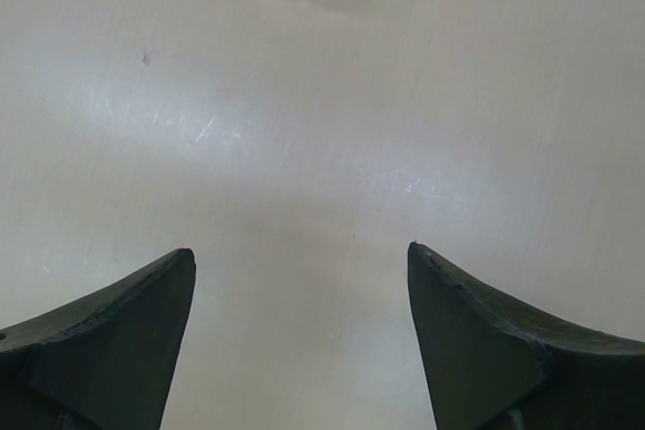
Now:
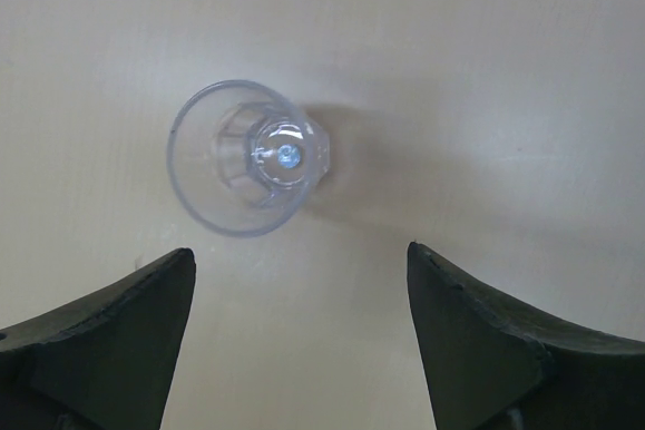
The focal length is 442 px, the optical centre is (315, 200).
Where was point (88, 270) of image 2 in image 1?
[92, 57]
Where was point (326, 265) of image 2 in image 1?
[339, 48]
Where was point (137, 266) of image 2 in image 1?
[149, 52]
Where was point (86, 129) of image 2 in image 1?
out of view
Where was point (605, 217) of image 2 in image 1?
[559, 11]
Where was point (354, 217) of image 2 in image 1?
[367, 7]
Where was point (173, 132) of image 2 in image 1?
out of view
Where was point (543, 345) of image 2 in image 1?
on the gripper
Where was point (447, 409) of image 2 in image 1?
on the gripper
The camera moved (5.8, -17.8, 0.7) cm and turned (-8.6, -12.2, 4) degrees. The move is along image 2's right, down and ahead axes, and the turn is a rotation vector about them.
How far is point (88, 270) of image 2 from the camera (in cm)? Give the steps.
Same point in image 1: (92, 57)
Lens distortion: small
Without the rotation = (92, 57) rotated by (8.6, 12.2, -4) degrees = (180, 8)
Shift in y = 8 − 270 = -262 px
Pixels from centre = 8 − 200 = -192 px
Depth = (focal length × move down − pixels from centre × move ahead) / shift = (442 × (-17.8) − (-192) × 0.7) / (-262) = (-7867.6 − (-134.4)) / (-262) = -7733.2 / (-262) = 29.5 cm
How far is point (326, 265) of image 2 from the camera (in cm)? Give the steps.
Same point in image 1: (339, 48)
Lens distortion: small
Without the rotation = (339, 48) rotated by (8.6, 12.2, -4) degrees = (427, -43)
Shift in y = -43 − 265 = -308 px
Pixels from centre = -43 − 200 = -243 px
Depth = (focal length × move down − pixels from centre × move ahead) / shift = (442 × (-17.8) − (-243) × 0.7) / (-308) = (-7867.6 − (-170.1)) / (-308) = -7697.5 / (-308) = 25.0 cm
